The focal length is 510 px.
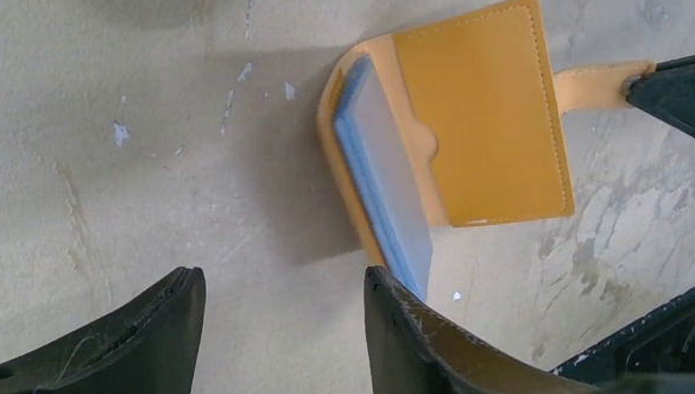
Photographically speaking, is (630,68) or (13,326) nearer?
(13,326)

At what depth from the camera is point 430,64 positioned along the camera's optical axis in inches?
8.88

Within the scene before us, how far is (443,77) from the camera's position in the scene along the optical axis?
226 millimetres

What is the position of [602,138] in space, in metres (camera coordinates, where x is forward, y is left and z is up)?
(0.351, -0.169, 0.039)

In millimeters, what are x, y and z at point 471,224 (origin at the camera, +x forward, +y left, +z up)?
(268, -63, -14)

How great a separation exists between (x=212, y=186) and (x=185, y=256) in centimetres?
3.1

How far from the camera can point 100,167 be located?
18.0 cm

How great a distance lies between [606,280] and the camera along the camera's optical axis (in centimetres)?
40.1

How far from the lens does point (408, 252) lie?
207mm

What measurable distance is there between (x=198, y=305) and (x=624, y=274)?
0.38 m

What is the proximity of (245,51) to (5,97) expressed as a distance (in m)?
0.09

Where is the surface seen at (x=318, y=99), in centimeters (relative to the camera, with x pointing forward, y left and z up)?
(22.5, 1.3, 4.3)

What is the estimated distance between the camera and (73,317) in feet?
0.62

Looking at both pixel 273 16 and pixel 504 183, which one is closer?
pixel 273 16

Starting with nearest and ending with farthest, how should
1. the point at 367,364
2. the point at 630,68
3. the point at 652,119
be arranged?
1. the point at 630,68
2. the point at 367,364
3. the point at 652,119

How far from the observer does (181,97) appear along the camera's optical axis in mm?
191

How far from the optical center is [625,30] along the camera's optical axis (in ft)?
1.10

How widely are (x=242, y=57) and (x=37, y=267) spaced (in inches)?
4.33

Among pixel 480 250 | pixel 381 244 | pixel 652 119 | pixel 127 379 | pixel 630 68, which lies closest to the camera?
pixel 127 379

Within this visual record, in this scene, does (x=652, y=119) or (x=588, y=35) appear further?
(x=652, y=119)

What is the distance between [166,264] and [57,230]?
1.73 inches

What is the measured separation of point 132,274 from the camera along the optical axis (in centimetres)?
19.7

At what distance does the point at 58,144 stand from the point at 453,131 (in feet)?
0.54
